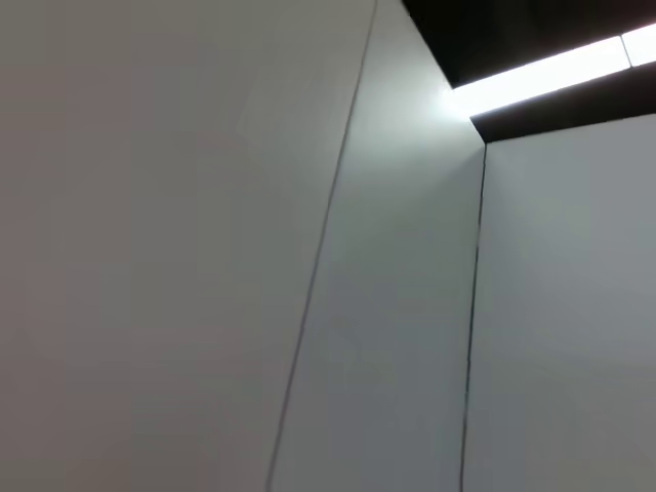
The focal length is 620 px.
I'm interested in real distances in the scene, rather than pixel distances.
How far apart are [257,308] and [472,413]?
468 millimetres

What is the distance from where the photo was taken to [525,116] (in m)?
2.682

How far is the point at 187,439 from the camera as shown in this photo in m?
0.498

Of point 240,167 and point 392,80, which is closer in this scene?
point 240,167

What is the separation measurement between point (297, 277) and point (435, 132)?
44.3 centimetres

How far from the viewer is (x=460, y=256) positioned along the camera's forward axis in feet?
3.301

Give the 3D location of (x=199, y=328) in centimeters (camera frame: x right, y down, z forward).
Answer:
(-10.1, 6.6, 51.8)

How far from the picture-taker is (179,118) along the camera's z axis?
1.690ft

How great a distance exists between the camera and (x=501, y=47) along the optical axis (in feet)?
8.013

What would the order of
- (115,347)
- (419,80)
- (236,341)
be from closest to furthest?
(115,347) → (236,341) → (419,80)

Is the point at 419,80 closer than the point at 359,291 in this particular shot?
No

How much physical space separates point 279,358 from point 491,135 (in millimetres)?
2481

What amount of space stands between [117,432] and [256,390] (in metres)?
0.152

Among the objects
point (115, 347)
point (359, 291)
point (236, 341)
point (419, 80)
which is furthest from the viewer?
point (419, 80)

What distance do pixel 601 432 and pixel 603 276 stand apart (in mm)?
230

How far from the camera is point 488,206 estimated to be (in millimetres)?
1103

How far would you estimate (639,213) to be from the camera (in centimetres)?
94.4

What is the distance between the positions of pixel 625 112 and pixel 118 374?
2.496m

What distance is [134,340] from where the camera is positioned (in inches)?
18.26

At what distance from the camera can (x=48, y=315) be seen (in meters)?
0.410

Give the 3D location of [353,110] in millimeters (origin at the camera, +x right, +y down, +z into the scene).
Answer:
(38, -168, 758)

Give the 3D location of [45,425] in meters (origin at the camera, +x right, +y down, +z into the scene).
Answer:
(-0.176, 0.113, 0.402)
